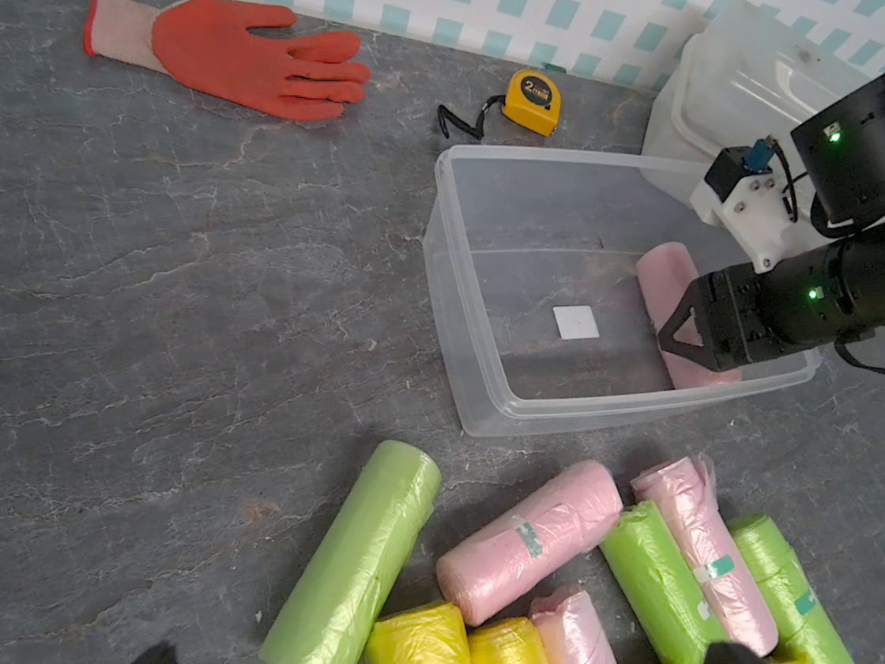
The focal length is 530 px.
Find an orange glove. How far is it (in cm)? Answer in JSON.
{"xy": [290, 80], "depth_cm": 46.4}
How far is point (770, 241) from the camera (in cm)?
36.9
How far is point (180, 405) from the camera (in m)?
0.352
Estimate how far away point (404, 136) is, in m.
0.501
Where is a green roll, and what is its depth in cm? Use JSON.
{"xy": [316, 639], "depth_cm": 28.7}
